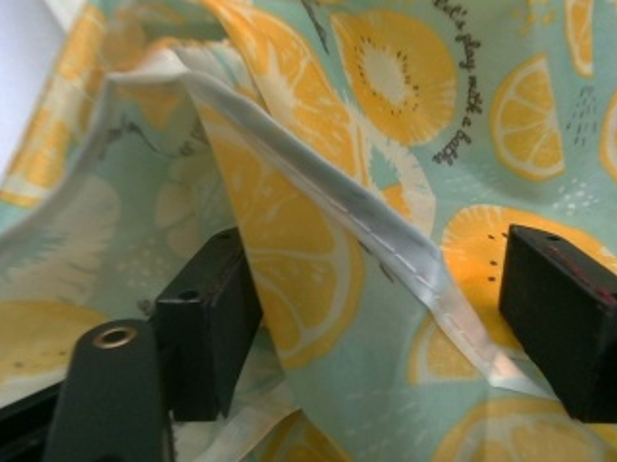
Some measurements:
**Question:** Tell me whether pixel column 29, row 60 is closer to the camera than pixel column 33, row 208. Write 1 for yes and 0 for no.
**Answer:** 0

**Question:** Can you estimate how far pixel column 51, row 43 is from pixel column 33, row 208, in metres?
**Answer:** 0.158m

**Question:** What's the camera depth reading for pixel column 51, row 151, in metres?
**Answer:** 0.103m

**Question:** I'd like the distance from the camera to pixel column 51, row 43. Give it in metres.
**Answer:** 0.204m

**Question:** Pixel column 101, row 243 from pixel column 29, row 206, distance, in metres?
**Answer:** 0.015m

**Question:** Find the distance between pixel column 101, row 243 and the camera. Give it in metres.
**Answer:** 0.094m

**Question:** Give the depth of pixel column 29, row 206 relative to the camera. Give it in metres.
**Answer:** 0.086m

